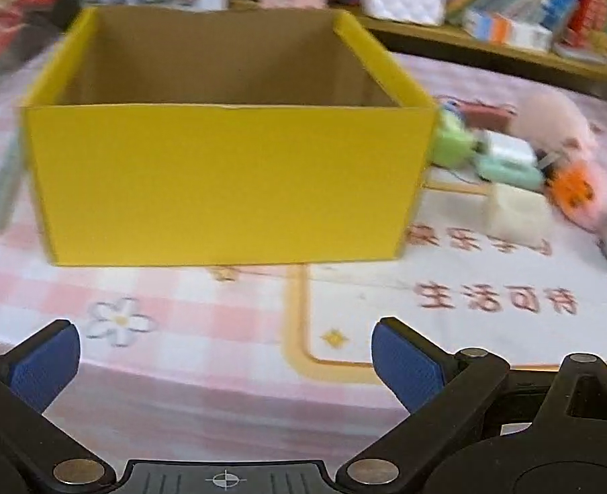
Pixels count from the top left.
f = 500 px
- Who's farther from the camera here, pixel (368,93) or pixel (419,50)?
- pixel (419,50)
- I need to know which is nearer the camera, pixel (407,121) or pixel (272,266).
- pixel (407,121)
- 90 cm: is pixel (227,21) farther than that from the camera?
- nope
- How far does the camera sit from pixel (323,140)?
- 27.3 cm
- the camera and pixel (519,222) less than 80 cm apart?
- yep
